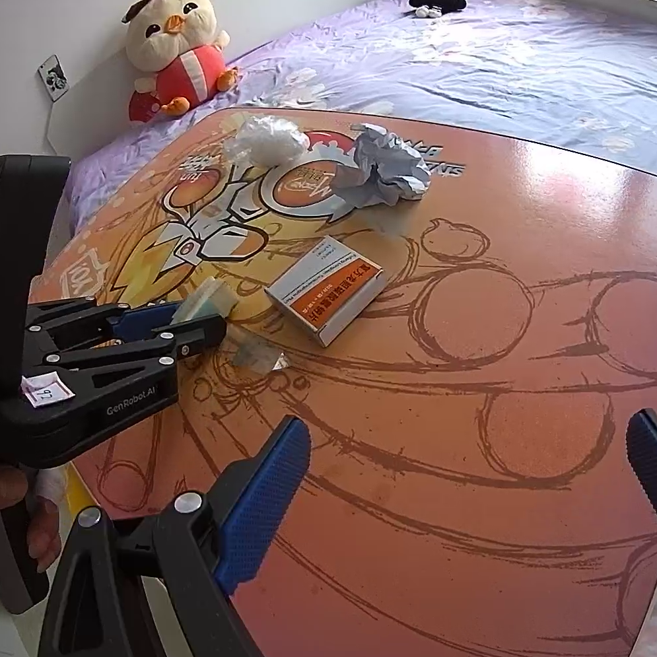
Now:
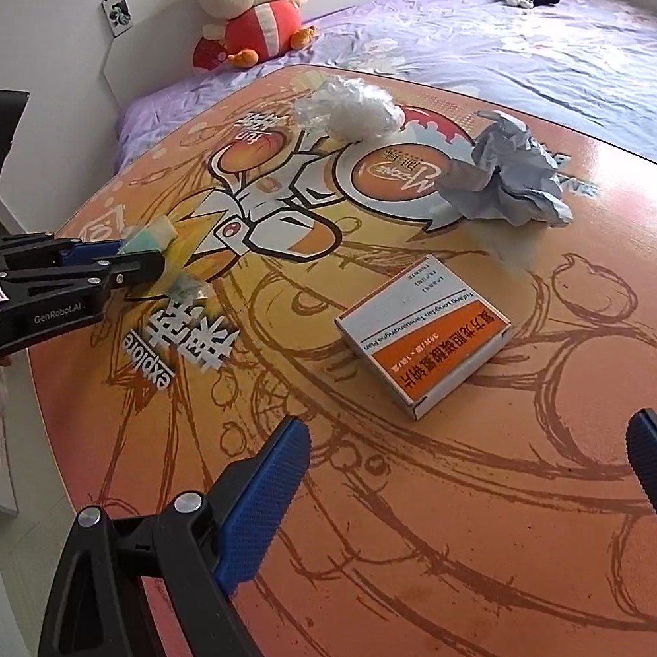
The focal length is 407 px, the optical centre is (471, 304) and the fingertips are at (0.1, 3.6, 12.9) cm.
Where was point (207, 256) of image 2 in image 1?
[171, 271]
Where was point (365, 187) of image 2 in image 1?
[283, 199]
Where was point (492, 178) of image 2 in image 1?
[371, 174]
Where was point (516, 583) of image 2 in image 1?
[405, 452]
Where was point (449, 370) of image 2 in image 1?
[340, 305]
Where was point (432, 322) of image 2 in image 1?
[328, 277]
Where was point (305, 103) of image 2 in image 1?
[231, 143]
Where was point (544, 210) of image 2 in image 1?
[403, 189]
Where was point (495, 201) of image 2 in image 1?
[377, 191]
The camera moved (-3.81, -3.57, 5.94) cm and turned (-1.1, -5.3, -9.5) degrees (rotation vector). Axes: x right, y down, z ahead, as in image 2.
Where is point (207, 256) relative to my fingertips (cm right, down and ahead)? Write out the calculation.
Match in image 1: (171, 271)
Lens distortion: too large to triangulate
Depth: about 19.8 cm
Right of the camera: about -15.2 cm
Down from the camera: about -2.8 cm
From the fingertips = (right, down, depth) - fingertips = (-15.2, -2.8, 19.8) - (0.1, 3.6, 12.9) = (-15.3, -6.4, 6.9) cm
Is that point where the fingertips would close? no
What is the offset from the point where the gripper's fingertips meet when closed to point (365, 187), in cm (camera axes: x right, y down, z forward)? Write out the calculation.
Match in image 1: (283, 199)
Lens distortion: too large to triangulate
Depth: about 22.8 cm
Right of the camera: about -6.3 cm
Down from the camera: about -7.0 cm
From the fingertips = (right, down, depth) - fingertips = (-6.3, -7.0, 22.8) - (0.1, 3.6, 12.9) = (-6.4, -10.6, 9.9) cm
Is that point where the fingertips would close? no
